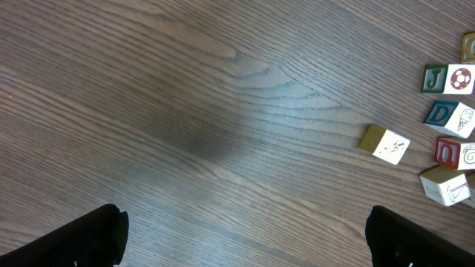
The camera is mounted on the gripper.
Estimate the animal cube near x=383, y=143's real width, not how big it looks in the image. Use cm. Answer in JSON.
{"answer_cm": 2.9}
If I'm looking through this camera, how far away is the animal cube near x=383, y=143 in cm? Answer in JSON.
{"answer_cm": 25.0}
